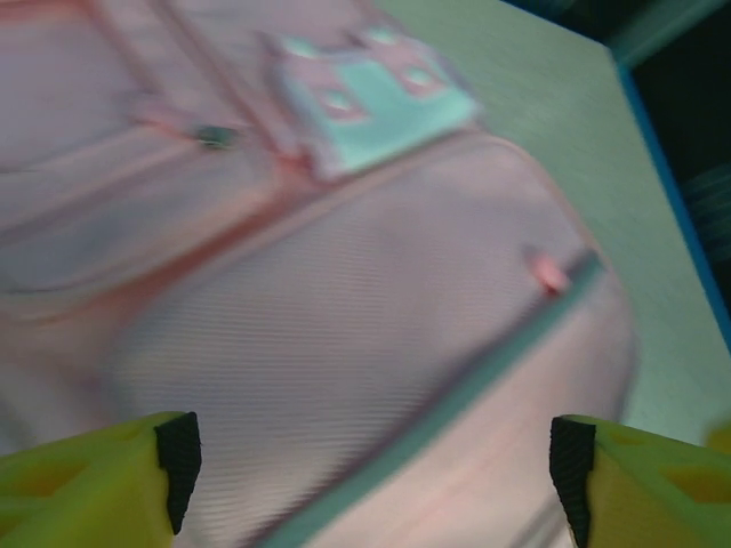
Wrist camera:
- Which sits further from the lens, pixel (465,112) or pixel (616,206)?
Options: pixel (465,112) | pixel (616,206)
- pixel (616,206)
